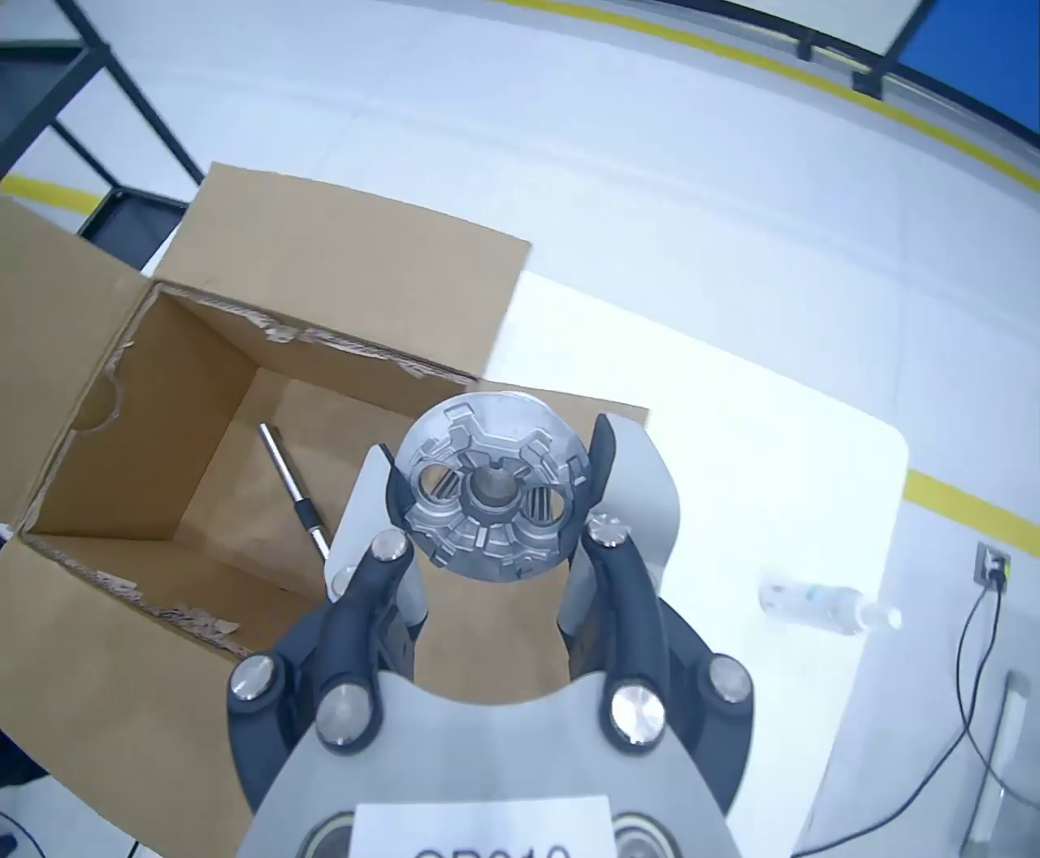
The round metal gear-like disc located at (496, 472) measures 4.9 cm across.
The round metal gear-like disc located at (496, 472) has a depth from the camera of 10.9 cm.
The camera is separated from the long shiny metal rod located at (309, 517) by 40.1 cm.
